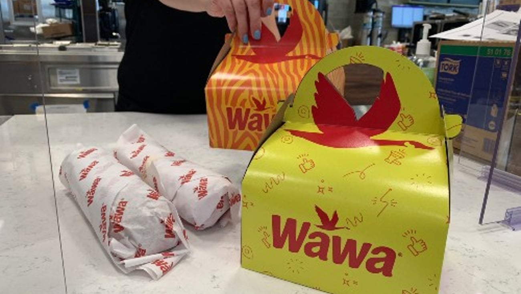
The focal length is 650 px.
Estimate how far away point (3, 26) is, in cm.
80.5
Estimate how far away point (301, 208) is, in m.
0.761
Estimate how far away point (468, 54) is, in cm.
123.2
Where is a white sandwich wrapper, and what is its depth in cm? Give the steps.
Position in the image: (125, 212)
Edge pixels: (71, 153), (173, 266)
Size in pixels = √((173 − 71)² + (266 − 153)²) = 152 px
Physical size ≈ 19.3 cm
Depth = focal length × physical size ÷ size in pixels = 650 × 19.3 ÷ 152 = 82.5 cm
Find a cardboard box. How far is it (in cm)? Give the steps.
Position in the image: (474, 90)
Edge pixels: (471, 41), (479, 158)
Size in pixels = √((479 − 471)² + (158 − 41)²) = 117 px
Physical size ≈ 21.8 cm
Depth = focal length × physical size ÷ size in pixels = 650 × 21.8 ÷ 117 = 121.1 cm
